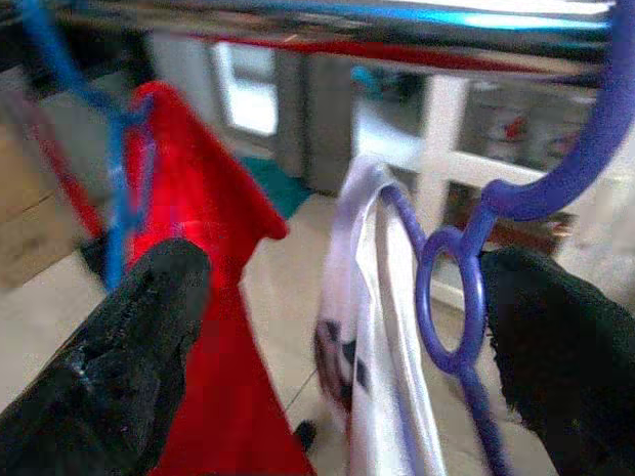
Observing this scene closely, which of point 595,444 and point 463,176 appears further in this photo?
point 463,176

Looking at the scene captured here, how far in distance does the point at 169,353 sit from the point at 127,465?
0.018 metres

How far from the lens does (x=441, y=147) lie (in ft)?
2.618

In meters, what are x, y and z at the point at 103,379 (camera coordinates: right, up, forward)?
(-0.031, -0.021, 0.060)

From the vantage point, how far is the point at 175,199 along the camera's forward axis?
264mm

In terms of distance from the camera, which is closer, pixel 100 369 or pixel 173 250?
pixel 100 369

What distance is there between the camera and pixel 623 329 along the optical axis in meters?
0.065

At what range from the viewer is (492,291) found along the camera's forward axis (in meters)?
0.093

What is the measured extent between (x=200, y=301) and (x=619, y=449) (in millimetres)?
79

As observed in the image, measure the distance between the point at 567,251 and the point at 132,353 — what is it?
0.865 metres

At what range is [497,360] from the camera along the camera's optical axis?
92mm

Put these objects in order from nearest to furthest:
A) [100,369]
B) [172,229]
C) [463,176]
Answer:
[100,369] → [172,229] → [463,176]

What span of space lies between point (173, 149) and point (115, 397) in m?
0.227

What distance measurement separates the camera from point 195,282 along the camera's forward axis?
9.0 centimetres

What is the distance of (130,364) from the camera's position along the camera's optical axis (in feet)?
0.210

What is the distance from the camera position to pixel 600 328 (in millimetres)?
66

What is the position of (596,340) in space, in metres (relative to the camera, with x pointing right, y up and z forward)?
(0.045, -0.016, 0.066)

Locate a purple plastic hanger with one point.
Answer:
(470, 290)
